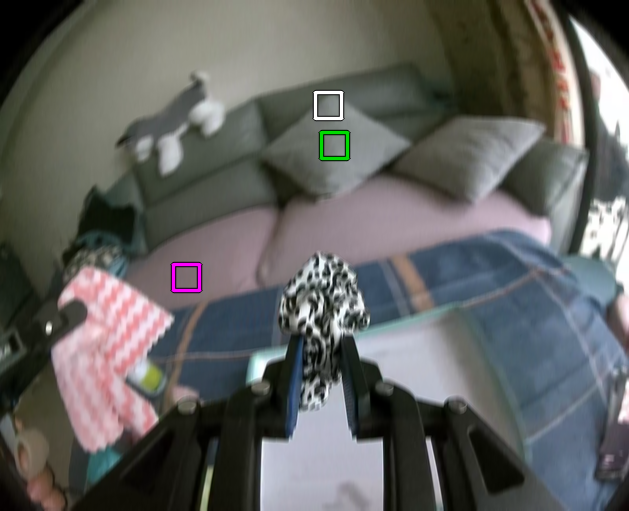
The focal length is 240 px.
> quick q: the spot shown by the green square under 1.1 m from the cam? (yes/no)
yes
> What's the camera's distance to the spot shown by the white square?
around 0.740 m
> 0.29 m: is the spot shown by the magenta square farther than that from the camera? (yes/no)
yes
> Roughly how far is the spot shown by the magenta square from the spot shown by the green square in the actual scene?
around 0.603 m
